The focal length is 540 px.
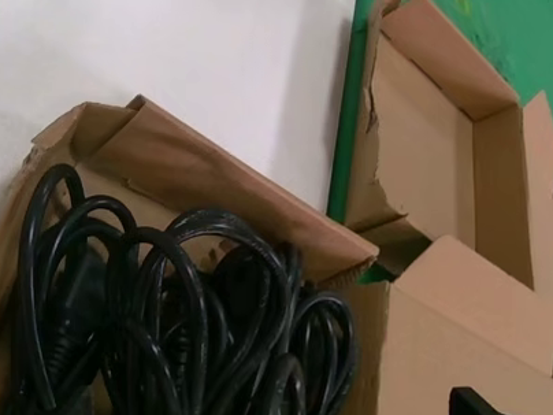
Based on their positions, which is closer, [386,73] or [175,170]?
[175,170]

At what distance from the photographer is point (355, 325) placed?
300 mm

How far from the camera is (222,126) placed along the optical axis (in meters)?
0.353

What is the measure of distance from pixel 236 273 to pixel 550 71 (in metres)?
0.760

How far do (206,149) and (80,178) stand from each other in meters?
0.061

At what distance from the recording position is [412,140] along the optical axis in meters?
0.498

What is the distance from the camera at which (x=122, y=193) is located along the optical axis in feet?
0.912

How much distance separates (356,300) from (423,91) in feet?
0.925

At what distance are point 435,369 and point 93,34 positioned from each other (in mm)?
288

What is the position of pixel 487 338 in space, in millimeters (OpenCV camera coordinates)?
(142, 89, 380)

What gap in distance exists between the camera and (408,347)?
0.330m

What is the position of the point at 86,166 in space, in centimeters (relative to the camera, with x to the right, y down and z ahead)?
(-9.6, -2.1, 26.5)

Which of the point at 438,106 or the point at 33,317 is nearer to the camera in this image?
the point at 33,317

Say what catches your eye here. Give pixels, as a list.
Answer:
- cords (186, 356)

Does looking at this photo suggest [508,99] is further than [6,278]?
Yes

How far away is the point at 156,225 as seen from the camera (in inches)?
11.34

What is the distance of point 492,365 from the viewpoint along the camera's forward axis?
375 mm

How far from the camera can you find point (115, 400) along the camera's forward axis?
21.5cm
